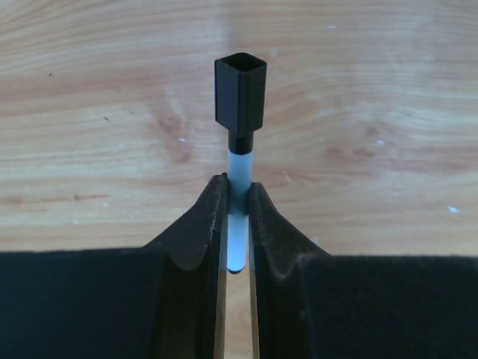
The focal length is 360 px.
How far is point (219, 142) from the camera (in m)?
0.173
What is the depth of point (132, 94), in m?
0.169
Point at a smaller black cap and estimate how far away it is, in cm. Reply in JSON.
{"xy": [239, 73], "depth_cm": 10.5}
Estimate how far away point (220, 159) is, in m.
0.176
